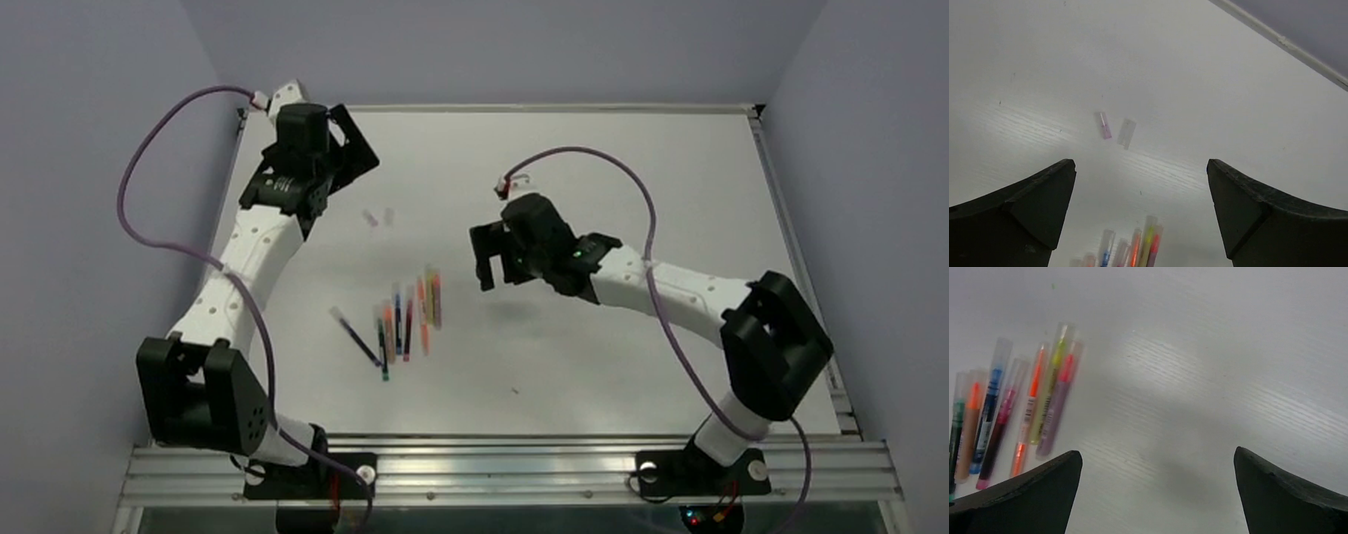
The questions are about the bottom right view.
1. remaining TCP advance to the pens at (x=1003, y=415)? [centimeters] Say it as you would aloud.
Nine centimetres.
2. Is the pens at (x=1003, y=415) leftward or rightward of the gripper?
Left.
